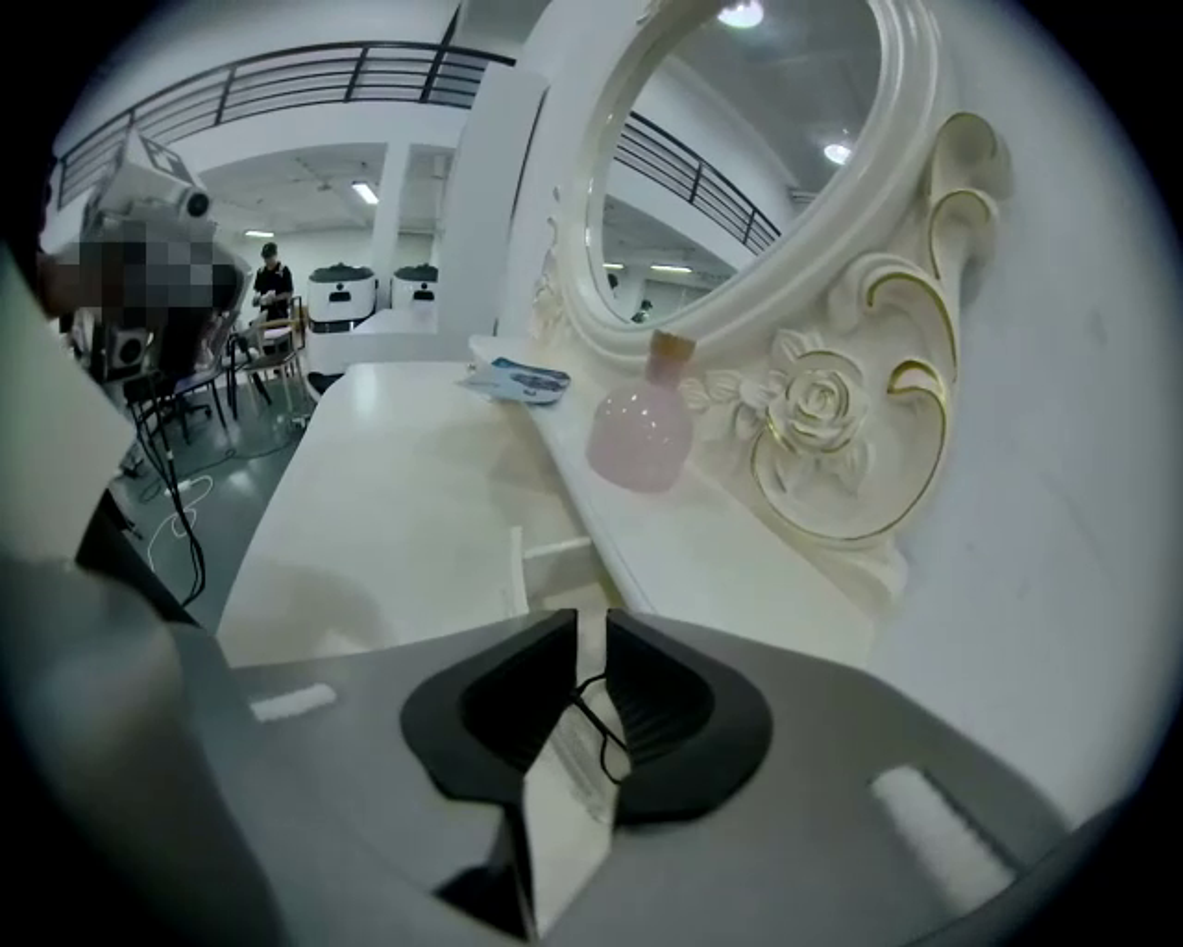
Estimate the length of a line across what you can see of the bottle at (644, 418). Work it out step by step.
True span ≈ 10.6 cm
Endpoints: (628, 487), (666, 333)
Apparent span = √((666 - 628)² + (487 - 333)²) = 159 px
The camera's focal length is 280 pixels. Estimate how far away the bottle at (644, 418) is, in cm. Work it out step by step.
Depth = focal length × true span / apparent span = 280 × 10.6 / 159 = 18.7 cm
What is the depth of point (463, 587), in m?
0.201
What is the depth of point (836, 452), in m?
0.139
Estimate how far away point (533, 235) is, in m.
0.691
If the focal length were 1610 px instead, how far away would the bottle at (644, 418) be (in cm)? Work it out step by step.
Depth = focal length × true span / apparent span = 1610 × 10.6 / 159 = 107.3 cm
